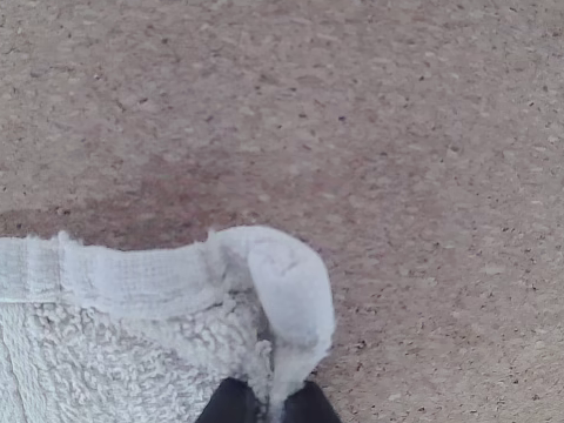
**What distance is there between the surface at (163, 66) and the surface at (523, 256)?**
about 0.066m

**Tell me how far into the scene the surface at (440, 327) sits, measured from the camera.**
about 0.104m

**Range to the surface at (277, 176)?**
about 0.098m

**How far is the surface at (523, 256) from where the picture was taken?**
about 0.103m

**What distance is there between the surface at (301, 364) and the surface at (324, 139)?**
about 0.035m

**what depth is the surface at (324, 139) at**
about 0.097m

**What's the camera's distance to the surface at (163, 66)?**
about 0.094m

**How far back from the lens is the surface at (301, 364)?**
about 0.100m

